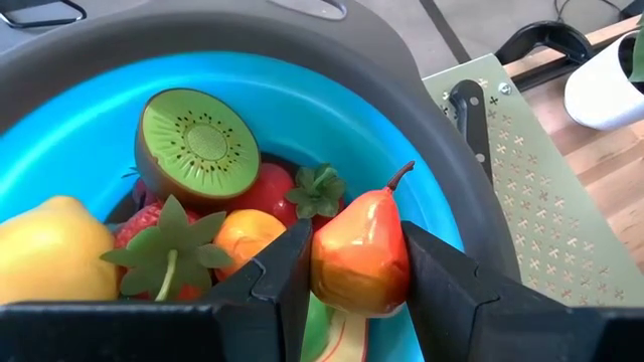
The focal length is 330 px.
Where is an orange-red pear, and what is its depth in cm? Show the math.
Position in the image: (360, 251)
Opposite edges: (313, 237), (404, 240)
Size in pixels = sqrt((404 - 313)**2 + (240 - 237)**2) = 91 px
Actual size ~ 2.5 cm
Depth = focal length * actual size / size in pixels = 330 * 2.5 / 91 = 9.1 cm
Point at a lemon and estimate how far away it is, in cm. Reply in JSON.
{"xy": [50, 251], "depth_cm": 9.7}
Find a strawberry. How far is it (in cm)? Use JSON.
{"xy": [166, 251], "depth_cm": 11.2}
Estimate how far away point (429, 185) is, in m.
0.13
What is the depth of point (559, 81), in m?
0.44
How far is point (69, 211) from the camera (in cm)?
10.7
